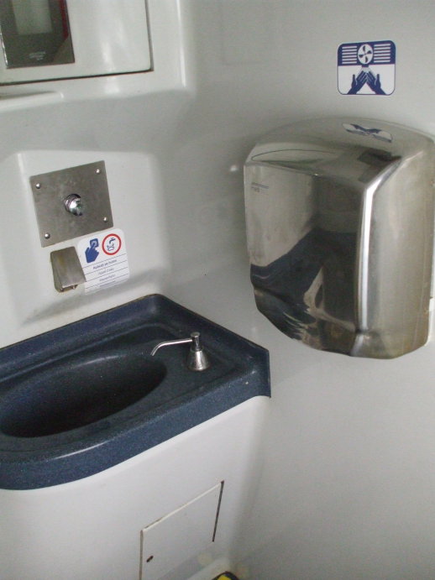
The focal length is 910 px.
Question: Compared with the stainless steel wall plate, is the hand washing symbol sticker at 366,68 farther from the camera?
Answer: nope

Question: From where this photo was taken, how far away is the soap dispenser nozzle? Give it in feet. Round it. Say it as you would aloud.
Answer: five feet

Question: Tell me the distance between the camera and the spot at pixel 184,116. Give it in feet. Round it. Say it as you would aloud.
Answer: five feet

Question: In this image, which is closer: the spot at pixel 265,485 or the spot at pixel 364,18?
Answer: the spot at pixel 364,18

